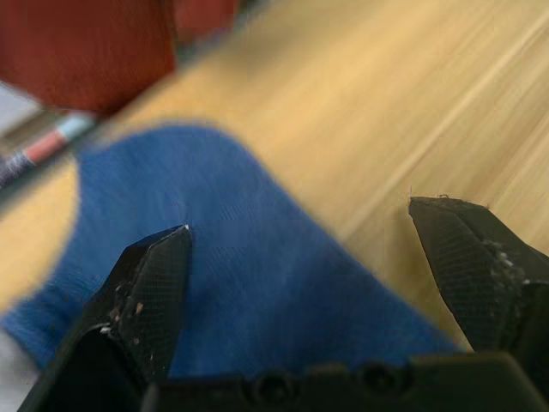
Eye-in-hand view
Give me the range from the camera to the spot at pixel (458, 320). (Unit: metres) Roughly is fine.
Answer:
It's 0.08 m away.
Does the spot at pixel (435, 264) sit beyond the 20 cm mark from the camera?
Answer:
No.
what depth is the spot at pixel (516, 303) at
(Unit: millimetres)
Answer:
Looks like 62 mm.
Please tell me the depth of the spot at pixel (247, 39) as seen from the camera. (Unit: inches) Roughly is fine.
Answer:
6 in.
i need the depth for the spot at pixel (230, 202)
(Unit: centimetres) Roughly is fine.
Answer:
About 12 cm.
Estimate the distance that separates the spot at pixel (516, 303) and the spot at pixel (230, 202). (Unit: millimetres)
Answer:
The distance is about 86 mm.
